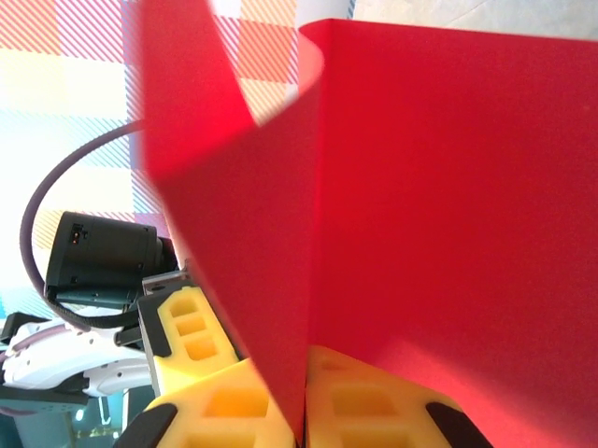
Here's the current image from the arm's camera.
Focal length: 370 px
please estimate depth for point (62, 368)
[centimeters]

36.0 centimeters

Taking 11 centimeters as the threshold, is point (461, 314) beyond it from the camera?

yes

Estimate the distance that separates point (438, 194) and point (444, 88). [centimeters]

5.7 centimeters

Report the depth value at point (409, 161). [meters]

0.192 meters

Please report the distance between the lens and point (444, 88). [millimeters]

191 millimeters

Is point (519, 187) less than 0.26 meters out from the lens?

yes

